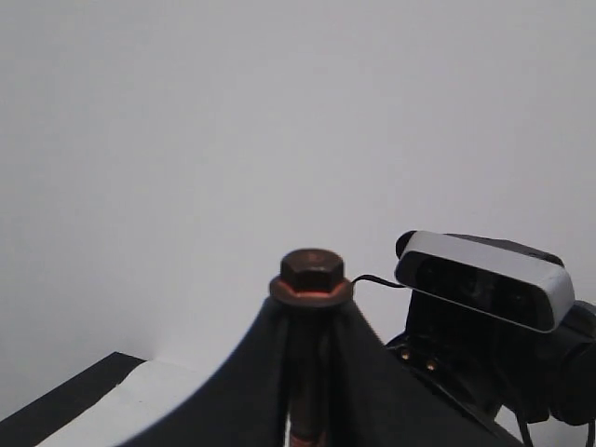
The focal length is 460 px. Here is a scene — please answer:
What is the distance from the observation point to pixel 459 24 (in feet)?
1.792

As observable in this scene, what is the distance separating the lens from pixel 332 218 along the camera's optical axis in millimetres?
650

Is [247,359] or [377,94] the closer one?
[247,359]

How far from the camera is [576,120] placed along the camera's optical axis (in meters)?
0.534

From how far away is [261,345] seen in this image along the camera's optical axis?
90 mm

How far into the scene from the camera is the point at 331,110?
0.615 metres

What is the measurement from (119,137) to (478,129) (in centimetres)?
52.5

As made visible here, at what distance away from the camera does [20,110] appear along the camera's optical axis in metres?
0.770

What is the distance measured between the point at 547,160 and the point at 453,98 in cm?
13.2

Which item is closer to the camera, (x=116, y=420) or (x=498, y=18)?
(x=498, y=18)

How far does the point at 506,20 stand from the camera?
0.531 metres

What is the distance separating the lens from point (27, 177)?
0.799m

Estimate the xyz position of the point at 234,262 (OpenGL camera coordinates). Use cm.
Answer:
(-10.1, -9.1, -71.5)

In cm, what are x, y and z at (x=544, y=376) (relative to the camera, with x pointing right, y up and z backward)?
(13.3, -9.4, -25.2)

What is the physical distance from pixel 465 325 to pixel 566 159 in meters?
0.412

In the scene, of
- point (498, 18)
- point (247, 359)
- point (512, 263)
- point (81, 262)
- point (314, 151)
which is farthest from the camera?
point (81, 262)

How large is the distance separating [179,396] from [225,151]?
1.296 feet

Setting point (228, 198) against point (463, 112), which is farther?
point (228, 198)

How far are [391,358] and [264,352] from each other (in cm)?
2.4

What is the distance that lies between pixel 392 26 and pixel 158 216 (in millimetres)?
448

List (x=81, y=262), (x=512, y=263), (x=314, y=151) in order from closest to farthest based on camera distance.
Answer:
(x=512, y=263), (x=314, y=151), (x=81, y=262)

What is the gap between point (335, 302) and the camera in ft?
0.342

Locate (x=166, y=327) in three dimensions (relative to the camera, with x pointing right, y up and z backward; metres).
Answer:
(-0.225, -0.210, -0.785)
